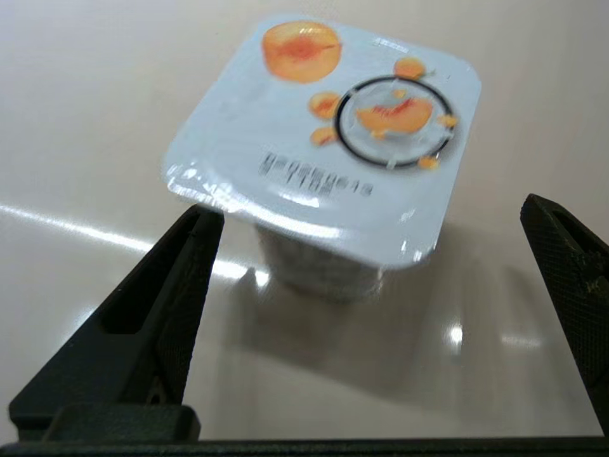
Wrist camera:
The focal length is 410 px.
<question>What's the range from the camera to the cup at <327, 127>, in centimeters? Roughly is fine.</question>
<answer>About 10 centimeters.</answer>
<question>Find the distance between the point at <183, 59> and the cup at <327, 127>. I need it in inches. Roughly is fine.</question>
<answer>About 5 inches.</answer>
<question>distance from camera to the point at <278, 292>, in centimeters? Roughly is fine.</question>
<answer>About 15 centimeters.</answer>
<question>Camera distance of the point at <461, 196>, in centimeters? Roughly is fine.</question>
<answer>About 16 centimeters.</answer>
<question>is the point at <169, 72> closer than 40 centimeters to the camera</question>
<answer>Yes.</answer>
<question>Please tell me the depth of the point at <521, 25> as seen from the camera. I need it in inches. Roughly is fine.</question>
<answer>About 8 inches.</answer>
